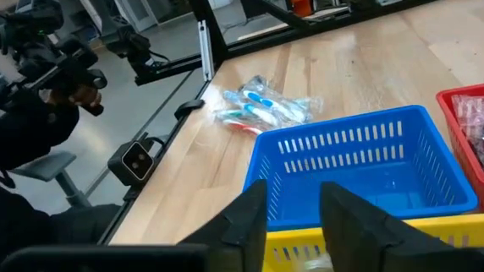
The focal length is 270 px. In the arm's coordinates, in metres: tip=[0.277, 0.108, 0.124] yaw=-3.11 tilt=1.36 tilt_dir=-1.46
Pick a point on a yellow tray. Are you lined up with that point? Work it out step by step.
Yellow tray: at (481, 230)
Spot straight below the gripper: below the picture
Error right in the picture ≈ 0.084 m
Error up in the picture ≈ 0.015 m
Picture right, in the arm's axes = (cos(yaw), sin(yaw)) = (cos(-3.11), sin(-3.11)) = (-1.000, -0.032)
Picture up, in the arm's axes = (-sin(yaw), cos(yaw)) = (0.032, -1.000)
Move = error right × picture right + error up × picture up = 0.084 × (-1.000, -0.032) + 0.015 × (0.032, -1.000) = (-0.084, -0.018) m
Goal = tip + move = (0.277, 0.108) + (-0.084, -0.018) = (0.193, 0.090) m
Distance to move = √((-0.084)² + (-0.018)²) = 0.086 m
Lined up (within 0.02 m)? 0.086 ≥ 0.02, so no
